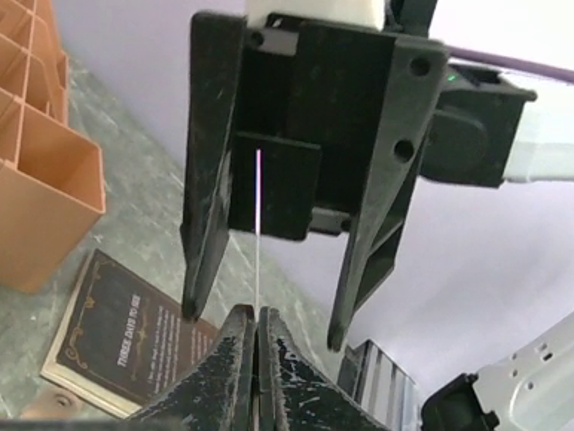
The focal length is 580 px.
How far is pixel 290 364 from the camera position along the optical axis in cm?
10.7

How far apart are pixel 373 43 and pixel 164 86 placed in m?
0.589

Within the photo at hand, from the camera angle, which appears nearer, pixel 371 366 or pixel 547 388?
pixel 547 388

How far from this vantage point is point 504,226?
28.85 inches

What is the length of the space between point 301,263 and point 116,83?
1.151ft

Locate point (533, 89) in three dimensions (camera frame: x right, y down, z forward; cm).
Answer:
(13.5, -6.9, 32.9)

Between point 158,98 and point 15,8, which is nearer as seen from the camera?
point 15,8

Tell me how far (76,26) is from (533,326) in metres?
0.725

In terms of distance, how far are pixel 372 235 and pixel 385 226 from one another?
0.032m

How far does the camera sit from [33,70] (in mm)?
461

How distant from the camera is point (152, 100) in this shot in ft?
2.590

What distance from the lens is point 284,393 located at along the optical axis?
91 millimetres

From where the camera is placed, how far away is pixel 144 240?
0.565m

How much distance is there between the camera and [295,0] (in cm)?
24.9

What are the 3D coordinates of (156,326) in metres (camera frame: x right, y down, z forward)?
(-0.105, 0.089, 0.461)

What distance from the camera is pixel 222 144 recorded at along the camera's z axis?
228 millimetres

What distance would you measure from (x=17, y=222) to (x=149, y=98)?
1.507ft

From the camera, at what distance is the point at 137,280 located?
0.489m

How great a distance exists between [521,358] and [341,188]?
0.938ft

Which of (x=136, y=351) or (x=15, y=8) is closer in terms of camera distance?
(x=136, y=351)

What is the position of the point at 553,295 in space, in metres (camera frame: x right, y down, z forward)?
(0.337, 0.101, 0.741)

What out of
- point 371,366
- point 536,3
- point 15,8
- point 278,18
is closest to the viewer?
point 278,18

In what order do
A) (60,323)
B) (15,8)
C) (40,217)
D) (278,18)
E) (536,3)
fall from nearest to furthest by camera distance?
(278,18), (40,217), (60,323), (15,8), (536,3)
